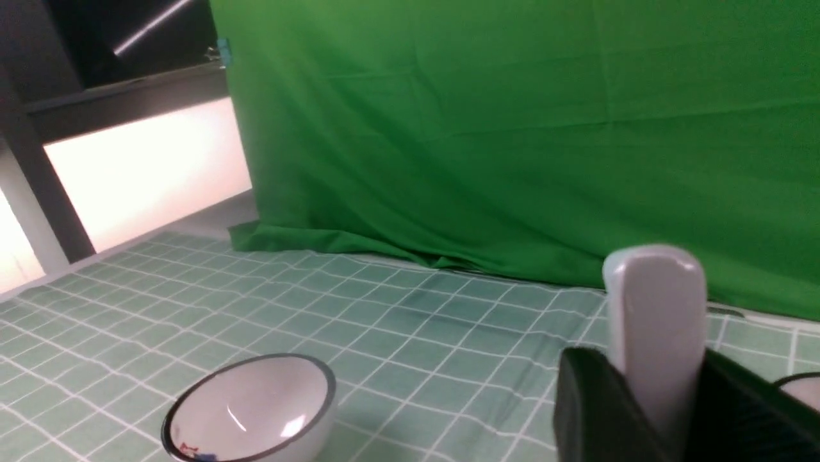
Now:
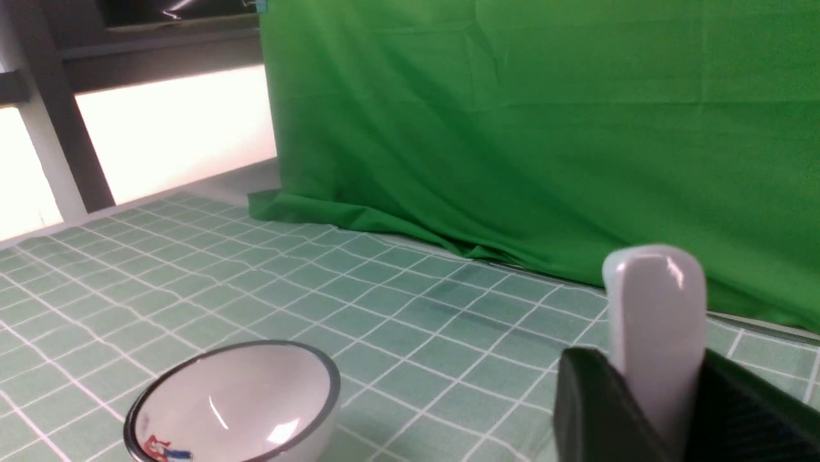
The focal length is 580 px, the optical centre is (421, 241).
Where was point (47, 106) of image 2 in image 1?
[18, 158]
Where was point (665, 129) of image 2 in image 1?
[585, 146]
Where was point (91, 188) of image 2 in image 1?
[69, 236]
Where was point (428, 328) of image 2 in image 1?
[405, 332]
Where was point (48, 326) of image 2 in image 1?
[65, 366]
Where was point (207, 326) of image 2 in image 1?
[211, 350]
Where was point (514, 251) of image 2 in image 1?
[473, 259]
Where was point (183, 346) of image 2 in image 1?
[192, 370]
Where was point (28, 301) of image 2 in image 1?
[41, 345]
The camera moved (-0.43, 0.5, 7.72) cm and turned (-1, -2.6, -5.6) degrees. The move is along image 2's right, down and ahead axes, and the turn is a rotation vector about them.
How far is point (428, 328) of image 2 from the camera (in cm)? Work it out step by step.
Match in image 1: (405, 332)
Lens distortion: small
With the camera's turn undone = (405, 332) rotated by (1, 2.6, 5.6) degrees = (423, 321)
Parallax in y = 321 − 328 = -7 px, too small to triangulate
Depth by eye ≈ 45.9 cm
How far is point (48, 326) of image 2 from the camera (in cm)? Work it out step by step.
Match in image 1: (65, 366)
Lens distortion: small
With the camera's turn undone = (65, 366) rotated by (1, 2.6, 5.6) degrees = (92, 319)
Parallax in x = 92 − 48 = 44 px
Pixels from centre = 92 − 421 = -329 px
Depth = (focal length × move right − pixels from centre × move ahead) ÷ parallax = (580 × (-0.43) − (-329) × 7.72) ÷ 44 = (-249.4 − (-2539.88)) ÷ 44 = 2290.48 ÷ 44 = 52.1 cm
